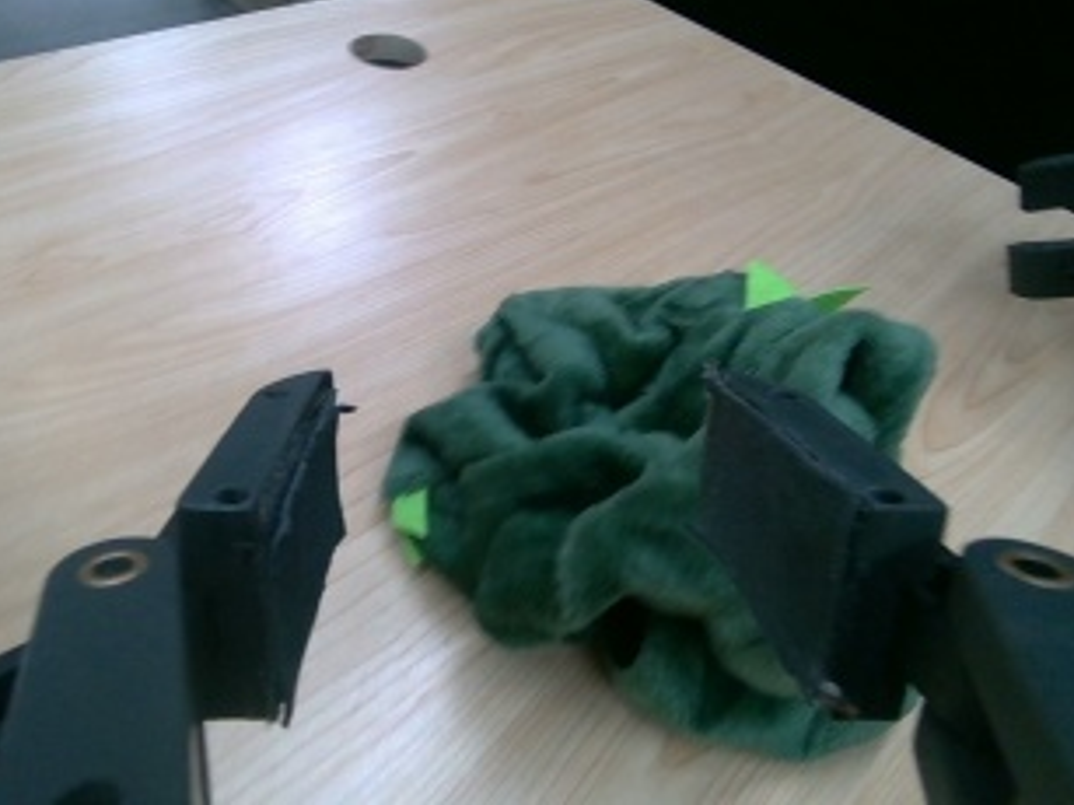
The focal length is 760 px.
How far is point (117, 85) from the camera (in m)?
0.41
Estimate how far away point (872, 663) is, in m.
0.07
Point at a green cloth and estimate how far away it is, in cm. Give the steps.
Location: (550, 460)
Endpoints: (622, 692), (678, 283)
Apparent size = sqrt((678 - 622)**2 + (692 - 283)**2) = 413 px
Actual size ~ 12.5 cm
Depth = focal length * actual size / apparent size = 760 * 12.5 / 413 = 23.0 cm
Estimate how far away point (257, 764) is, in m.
0.20
